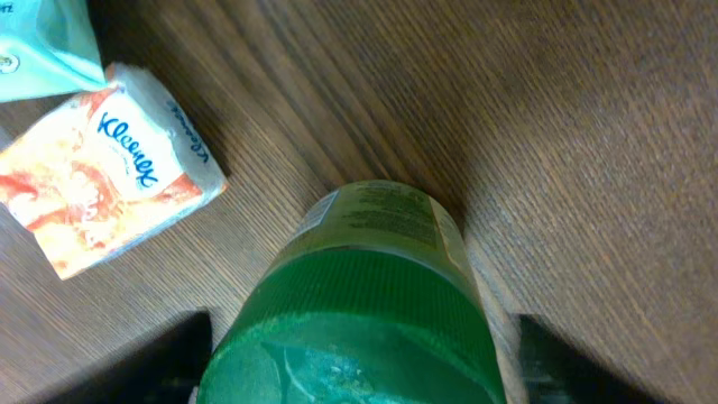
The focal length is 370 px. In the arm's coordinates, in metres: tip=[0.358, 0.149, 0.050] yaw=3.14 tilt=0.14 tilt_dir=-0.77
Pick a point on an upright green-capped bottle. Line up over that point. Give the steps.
Upright green-capped bottle: pixel (359, 279)
Where the gripper would land: (370, 237)
Offset right in the picture ≈ 0.002 m
Offset up in the picture ≈ 0.025 m, after correcting for the viewing angle (in raw pixels, the point is below the landing spot)
Picture right, in the arm's axes = (cos(yaw), sin(yaw)) = (cos(3.14), sin(3.14)) = (-1.000, 0.002)
Picture up, in the arm's axes = (-sin(yaw), cos(yaw)) = (-0.002, -1.000)
Move = offset right × picture right + offset up × picture up = 0.002 × (-1.000, 0.002) + 0.025 × (-0.002, -1.000) = (-0.002, -0.025) m
Target = tip + move = (0.358, 0.149) + (-0.002, -0.025) = (0.356, 0.124) m
Length of the move = √((-0.002)² + (-0.025)²) = 0.025 m
Lined up before moving (within 0.02 m)? 0.025 ≥ 0.02, so no
